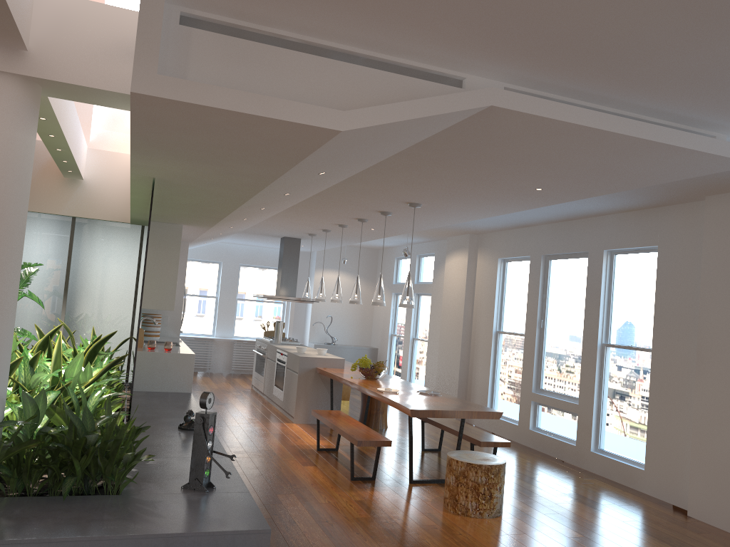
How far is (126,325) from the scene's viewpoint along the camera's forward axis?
24.9ft

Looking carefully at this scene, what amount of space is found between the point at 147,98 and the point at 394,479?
4159 mm

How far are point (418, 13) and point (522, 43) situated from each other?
1.67ft

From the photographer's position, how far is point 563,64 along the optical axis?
293 cm

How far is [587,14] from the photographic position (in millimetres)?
2445

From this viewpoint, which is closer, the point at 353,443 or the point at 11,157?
the point at 11,157

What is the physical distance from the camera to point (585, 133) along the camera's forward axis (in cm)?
336

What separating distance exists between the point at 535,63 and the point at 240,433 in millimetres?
5356

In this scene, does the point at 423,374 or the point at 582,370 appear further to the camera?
the point at 423,374

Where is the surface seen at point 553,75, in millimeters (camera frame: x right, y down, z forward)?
(916, -964, 3070)

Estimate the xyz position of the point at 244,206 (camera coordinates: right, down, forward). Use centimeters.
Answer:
(-105, -58, 548)

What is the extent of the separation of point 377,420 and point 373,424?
0.07 metres

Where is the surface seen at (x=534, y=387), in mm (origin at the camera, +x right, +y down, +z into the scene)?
(2054, 1388, 7671)

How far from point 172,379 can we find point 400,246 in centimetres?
573

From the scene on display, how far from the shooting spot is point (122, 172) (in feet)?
24.7

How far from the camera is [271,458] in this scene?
237 inches

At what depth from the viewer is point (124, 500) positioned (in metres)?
3.37

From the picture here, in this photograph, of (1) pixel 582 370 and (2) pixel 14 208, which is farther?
(1) pixel 582 370

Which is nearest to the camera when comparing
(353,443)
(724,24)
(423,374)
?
(724,24)

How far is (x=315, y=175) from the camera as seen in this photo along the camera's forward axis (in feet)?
14.2

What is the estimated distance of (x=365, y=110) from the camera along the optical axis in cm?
281

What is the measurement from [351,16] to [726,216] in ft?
13.3

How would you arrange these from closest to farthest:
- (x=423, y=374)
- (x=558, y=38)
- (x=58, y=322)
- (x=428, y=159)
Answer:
(x=558, y=38), (x=428, y=159), (x=58, y=322), (x=423, y=374)
